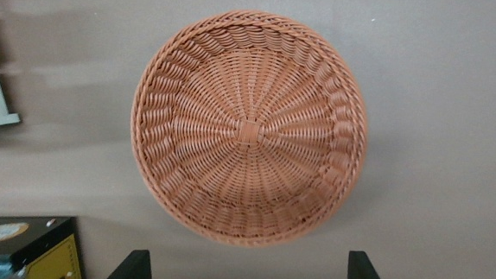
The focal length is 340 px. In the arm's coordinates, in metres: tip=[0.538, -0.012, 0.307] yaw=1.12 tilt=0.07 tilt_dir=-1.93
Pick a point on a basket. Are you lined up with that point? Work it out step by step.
Basket: pixel (248, 127)
Going straight down, the gripper lands at: (282, 149)
Error right in the picture: about -0.046 m
Error up in the picture: about 0.030 m
Picture right, in the arm's axes = (cos(yaw), sin(yaw)) = (cos(1.12), sin(1.12)) = (0.436, 0.900)
Picture up, in the arm's axes = (-sin(yaw), cos(yaw)) = (-0.900, 0.436)
Move = error right * picture right + error up * picture up = -0.046 * (0.436, 0.900) + 0.030 * (-0.900, 0.436) = (-0.047, -0.028) m
Target = tip + move = (0.538, -0.012) + (-0.047, -0.028) = (0.491, -0.040) m
Distance to move = sqrt((-0.047)^2 + (-0.028)^2) = 0.055 m
Lined up (within 0.02 m)? 0.055 >= 0.02, so no
